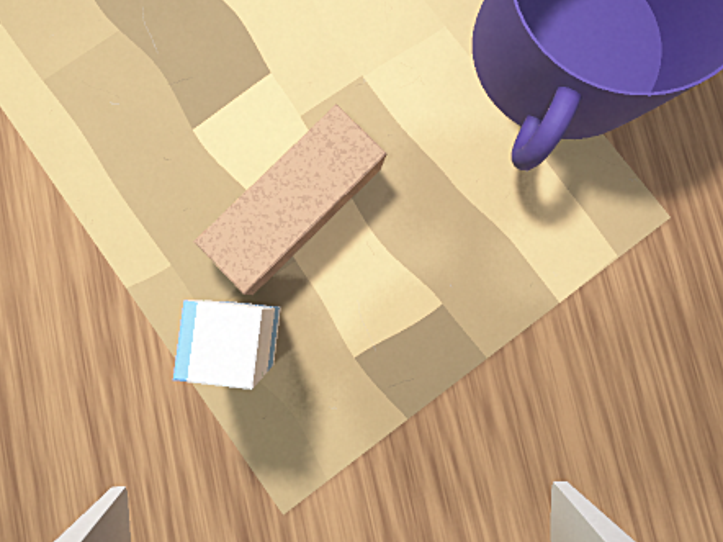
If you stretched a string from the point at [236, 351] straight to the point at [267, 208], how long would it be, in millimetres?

81 mm

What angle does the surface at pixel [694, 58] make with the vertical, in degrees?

1°

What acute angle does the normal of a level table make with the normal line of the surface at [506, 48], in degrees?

89°

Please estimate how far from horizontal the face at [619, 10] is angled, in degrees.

0°

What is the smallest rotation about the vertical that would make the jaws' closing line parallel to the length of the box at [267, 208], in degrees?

44°

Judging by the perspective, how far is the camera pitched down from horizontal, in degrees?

86°

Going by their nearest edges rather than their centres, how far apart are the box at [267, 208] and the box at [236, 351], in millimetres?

4 mm

